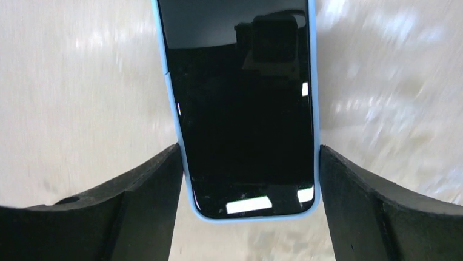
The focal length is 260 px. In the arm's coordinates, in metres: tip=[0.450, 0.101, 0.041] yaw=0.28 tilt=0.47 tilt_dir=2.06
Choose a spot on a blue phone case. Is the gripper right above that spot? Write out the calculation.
Blue phone case: at (260, 218)
Spot straight below the gripper: (250, 165)
Offset right in the image ≈ 0.007 m
Offset up in the image ≈ -0.027 m
Image right, in the arm's axes = (cos(yaw), sin(yaw)) = (cos(0.28), sin(0.28)) = (0.961, 0.276)
Image up, in the arm's axes = (-sin(yaw), cos(yaw)) = (-0.276, 0.961)
Move = offset right × image right + offset up × image up = 0.007 × (0.961, 0.276) + (-0.027) × (-0.276, 0.961) = (0.014, -0.024) m
New position = tip + move = (0.450, 0.101) + (0.014, -0.024) = (0.464, 0.077) m
Length of the move = √(0.014² + (-0.024)²) = 0.028 m
Lined up (within 0.02 m)? 0.028 ≥ 0.02, so no
